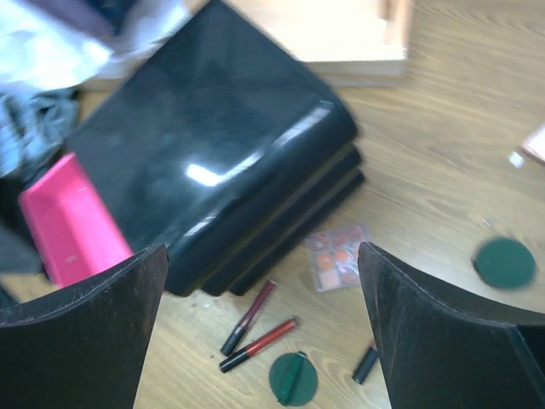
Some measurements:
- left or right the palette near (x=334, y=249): right
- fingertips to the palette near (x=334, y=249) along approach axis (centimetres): 12.7
